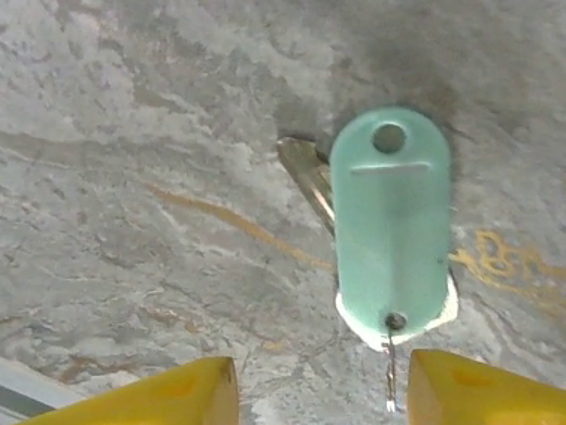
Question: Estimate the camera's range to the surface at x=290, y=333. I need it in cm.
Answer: 13.4

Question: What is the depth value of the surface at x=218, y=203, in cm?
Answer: 11.9

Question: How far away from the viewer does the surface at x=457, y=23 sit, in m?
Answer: 0.095

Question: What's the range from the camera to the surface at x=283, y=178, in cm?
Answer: 11.4

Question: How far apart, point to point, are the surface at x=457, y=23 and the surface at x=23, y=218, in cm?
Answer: 9.6

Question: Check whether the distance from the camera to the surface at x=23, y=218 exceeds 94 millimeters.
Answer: Yes

